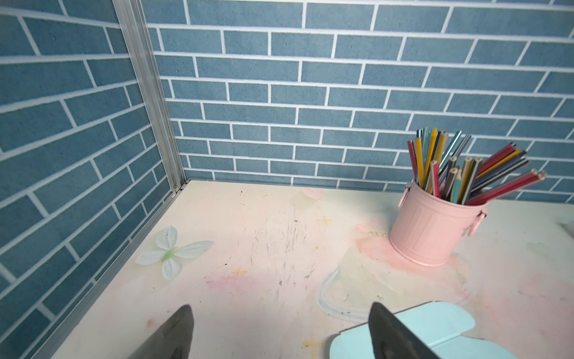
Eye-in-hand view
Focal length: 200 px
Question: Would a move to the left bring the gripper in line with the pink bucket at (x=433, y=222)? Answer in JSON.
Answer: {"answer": false}

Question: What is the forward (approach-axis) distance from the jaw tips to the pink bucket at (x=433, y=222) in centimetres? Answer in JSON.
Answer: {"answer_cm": 18.3}

